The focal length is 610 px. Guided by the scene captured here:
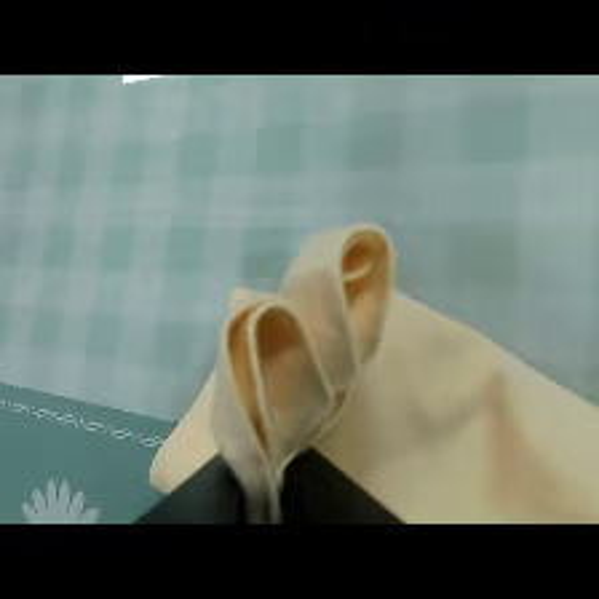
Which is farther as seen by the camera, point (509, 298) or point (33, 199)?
point (33, 199)

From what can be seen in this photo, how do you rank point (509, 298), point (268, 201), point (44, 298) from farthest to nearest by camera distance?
point (44, 298)
point (268, 201)
point (509, 298)

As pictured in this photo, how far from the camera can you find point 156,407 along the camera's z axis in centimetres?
49.8

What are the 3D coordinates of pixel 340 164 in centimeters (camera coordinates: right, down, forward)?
(5.8, -12.0, 43.4)

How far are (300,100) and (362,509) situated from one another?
390mm

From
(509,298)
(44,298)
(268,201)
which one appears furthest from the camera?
(44,298)

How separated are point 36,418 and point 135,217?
0.215 m

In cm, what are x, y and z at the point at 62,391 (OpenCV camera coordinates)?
(-18.1, 5.3, 56.3)

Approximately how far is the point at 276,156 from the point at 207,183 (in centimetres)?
6.7

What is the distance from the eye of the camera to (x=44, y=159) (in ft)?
2.061

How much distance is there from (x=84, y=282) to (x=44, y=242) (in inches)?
3.13

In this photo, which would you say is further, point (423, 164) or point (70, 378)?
point (70, 378)

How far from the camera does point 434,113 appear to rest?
402 millimetres

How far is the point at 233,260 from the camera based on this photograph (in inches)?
18.67

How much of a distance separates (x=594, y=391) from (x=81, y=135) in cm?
50.0

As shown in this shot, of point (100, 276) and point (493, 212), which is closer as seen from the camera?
point (493, 212)

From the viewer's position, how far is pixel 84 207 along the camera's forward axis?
0.582 meters

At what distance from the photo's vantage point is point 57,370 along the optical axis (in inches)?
22.50

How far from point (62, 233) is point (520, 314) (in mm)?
426

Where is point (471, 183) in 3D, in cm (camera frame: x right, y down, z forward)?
(13.2, -9.4, 38.1)

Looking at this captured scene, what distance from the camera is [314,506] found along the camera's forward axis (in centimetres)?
14.1

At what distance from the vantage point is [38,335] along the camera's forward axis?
0.592 m

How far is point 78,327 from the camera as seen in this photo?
56.2 cm
